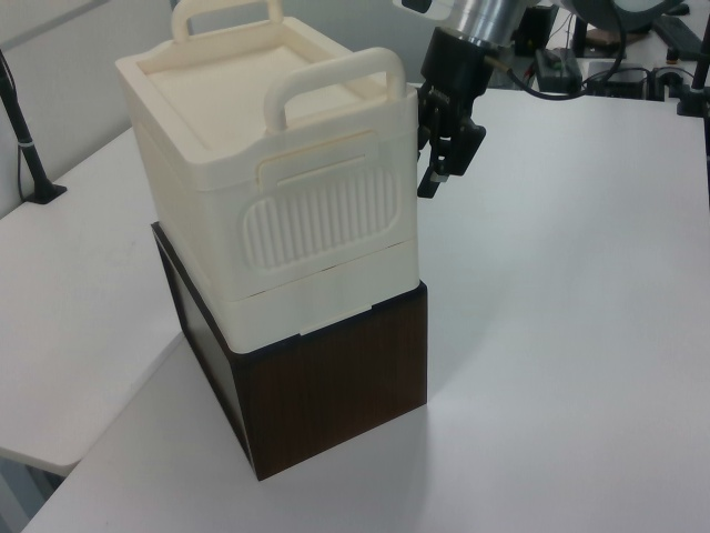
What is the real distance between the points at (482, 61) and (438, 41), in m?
0.05
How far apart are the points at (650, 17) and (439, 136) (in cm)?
23.2
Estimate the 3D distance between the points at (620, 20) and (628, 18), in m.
0.007
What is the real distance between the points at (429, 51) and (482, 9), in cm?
7.4
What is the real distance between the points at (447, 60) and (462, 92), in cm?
3.6
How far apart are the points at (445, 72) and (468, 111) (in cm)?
4.9
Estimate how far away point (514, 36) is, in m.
0.69
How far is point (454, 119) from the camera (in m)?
0.71
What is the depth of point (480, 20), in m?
0.67
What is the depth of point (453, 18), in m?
0.67
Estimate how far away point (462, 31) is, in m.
0.67
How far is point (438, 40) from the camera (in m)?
0.70
